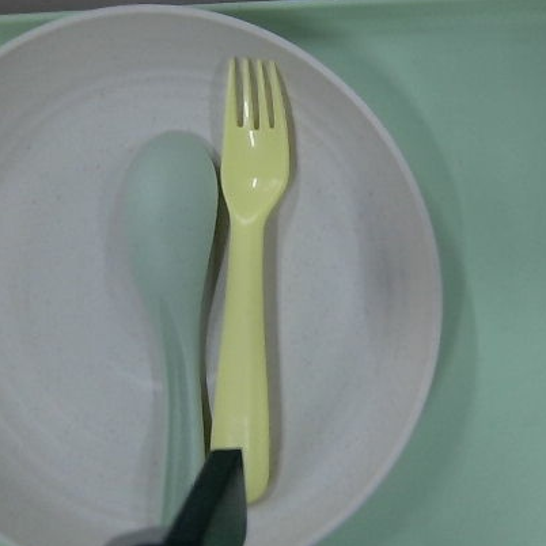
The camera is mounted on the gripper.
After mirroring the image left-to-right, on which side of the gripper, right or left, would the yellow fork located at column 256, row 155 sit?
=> Right.
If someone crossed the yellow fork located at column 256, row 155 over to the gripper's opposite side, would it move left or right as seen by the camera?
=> Right.
